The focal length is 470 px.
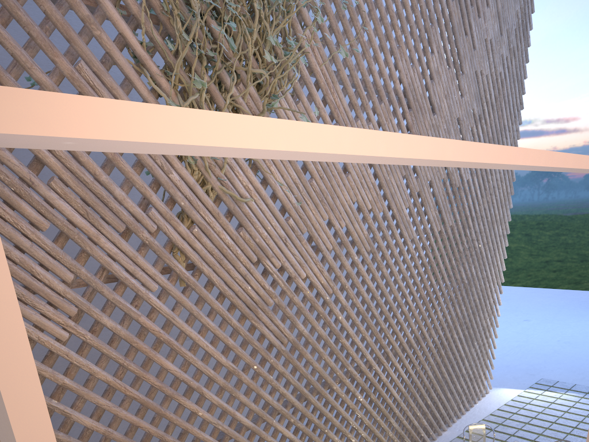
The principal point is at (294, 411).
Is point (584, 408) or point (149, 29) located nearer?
point (149, 29)

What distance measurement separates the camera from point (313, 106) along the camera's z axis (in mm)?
3767

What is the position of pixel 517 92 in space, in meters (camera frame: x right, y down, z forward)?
(1.85, -2.64, 3.92)

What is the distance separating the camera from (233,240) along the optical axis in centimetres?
190

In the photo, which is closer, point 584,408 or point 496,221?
point 496,221

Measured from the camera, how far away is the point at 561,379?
17.4 ft

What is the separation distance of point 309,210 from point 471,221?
208 cm

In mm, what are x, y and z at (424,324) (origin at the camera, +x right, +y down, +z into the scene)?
(992, -659, 3605)

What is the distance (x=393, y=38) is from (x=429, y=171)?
0.80 meters

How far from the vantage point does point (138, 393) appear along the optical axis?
1685 mm

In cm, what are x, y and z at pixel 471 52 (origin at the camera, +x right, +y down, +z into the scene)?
(118, -239, 315)

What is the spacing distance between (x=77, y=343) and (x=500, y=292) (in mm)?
3883

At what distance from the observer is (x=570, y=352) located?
6214 millimetres

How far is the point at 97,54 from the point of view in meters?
2.63

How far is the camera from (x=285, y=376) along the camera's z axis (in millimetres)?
2317

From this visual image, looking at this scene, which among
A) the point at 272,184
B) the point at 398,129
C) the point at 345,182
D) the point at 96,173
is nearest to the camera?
the point at 96,173

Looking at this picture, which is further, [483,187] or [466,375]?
[466,375]

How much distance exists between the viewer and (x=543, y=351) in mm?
6329

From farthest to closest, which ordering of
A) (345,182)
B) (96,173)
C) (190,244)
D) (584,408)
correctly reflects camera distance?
(584,408) → (345,182) → (190,244) → (96,173)

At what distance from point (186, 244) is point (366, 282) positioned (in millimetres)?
1306

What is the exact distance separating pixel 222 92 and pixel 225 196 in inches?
14.0

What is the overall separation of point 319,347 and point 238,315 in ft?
4.77

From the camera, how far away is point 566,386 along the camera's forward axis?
5.07 metres
